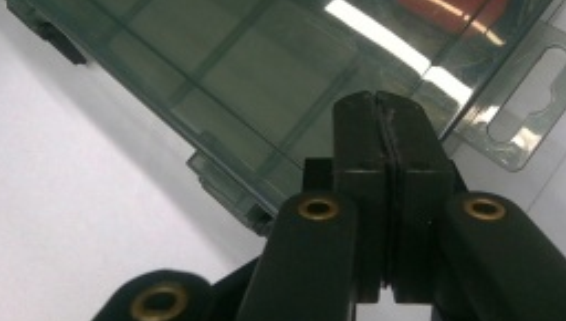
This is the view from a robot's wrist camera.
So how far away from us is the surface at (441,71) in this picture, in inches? 5.9 inches
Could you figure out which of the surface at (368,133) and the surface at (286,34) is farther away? the surface at (286,34)
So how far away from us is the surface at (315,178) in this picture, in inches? 3.6 inches
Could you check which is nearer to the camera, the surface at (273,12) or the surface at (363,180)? the surface at (363,180)
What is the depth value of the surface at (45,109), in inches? 8.1 inches
